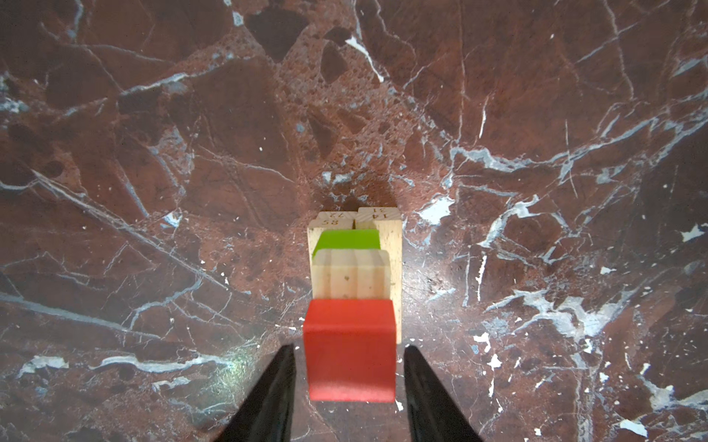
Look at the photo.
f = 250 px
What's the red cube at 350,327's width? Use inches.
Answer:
1.2 inches
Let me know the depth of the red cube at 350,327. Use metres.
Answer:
0.080 metres
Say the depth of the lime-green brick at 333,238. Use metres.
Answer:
0.117 metres
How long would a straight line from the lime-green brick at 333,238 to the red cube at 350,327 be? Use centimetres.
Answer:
4.5 centimetres
